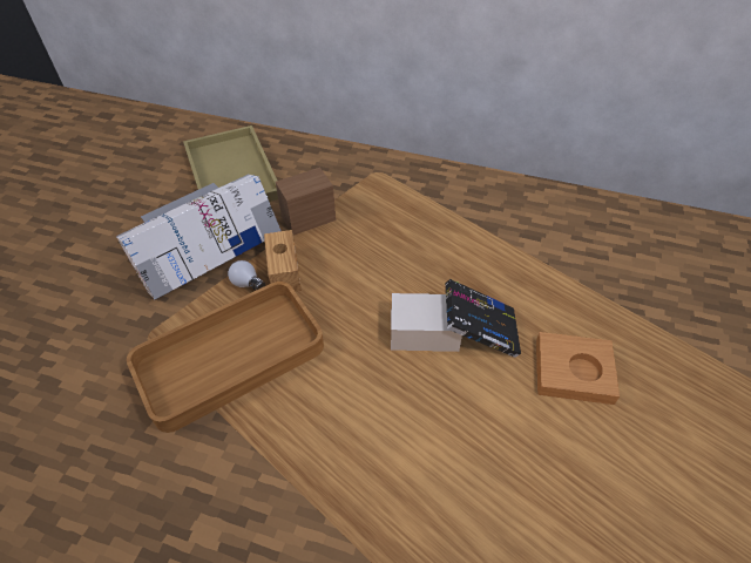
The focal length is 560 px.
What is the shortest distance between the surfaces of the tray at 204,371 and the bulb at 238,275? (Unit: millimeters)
6 millimetres
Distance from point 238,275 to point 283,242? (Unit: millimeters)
64 millimetres
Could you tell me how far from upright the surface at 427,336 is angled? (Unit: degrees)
2 deg
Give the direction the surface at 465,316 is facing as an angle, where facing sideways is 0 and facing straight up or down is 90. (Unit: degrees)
57 deg
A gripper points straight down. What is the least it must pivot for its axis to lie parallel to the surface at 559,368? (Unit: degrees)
90 deg
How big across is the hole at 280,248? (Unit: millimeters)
16 millimetres
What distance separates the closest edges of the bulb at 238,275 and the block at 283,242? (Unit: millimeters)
6 millimetres
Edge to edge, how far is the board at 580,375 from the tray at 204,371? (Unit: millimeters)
224 millimetres
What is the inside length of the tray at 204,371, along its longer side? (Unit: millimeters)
176 millimetres
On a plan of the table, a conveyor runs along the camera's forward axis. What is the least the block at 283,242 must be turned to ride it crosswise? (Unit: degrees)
79 deg
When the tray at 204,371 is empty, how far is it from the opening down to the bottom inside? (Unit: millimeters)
19 millimetres
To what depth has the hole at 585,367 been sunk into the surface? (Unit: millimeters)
11 millimetres
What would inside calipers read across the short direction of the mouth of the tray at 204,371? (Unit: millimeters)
89 millimetres
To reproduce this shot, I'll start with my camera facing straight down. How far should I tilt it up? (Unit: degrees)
40 deg
